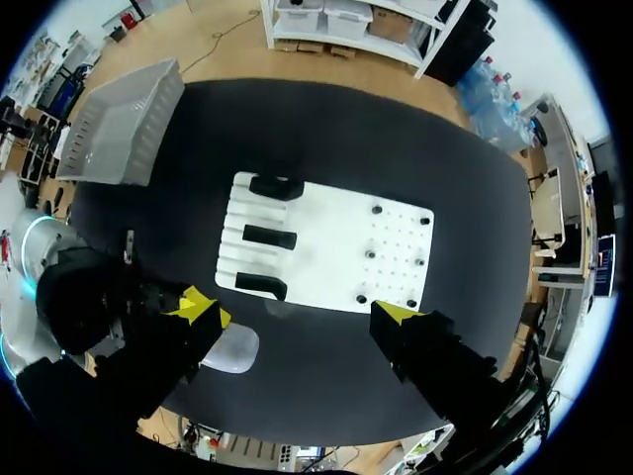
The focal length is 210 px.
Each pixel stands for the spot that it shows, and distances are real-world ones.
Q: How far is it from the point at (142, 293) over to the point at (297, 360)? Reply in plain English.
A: The segment joining the point at (142, 293) and the point at (297, 360) has a length of 9.1 in.
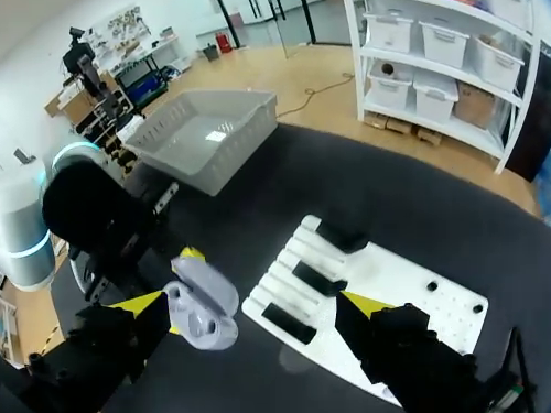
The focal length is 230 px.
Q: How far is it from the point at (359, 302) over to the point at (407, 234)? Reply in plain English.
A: The segment joining the point at (359, 302) and the point at (407, 234) has a length of 9.3 in.
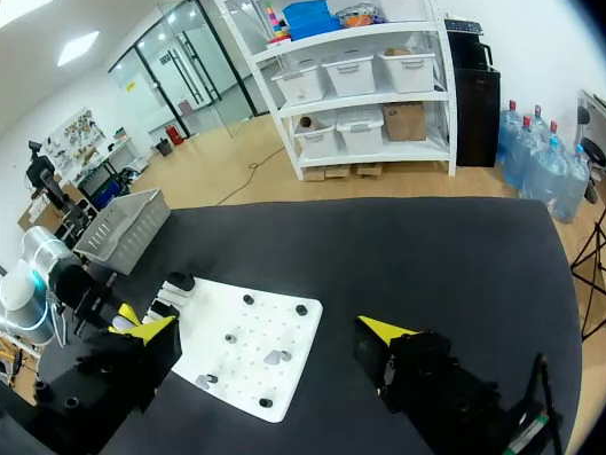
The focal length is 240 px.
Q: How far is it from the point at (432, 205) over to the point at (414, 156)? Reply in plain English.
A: The segment joining the point at (432, 205) and the point at (414, 156) has a length of 50.2 in.
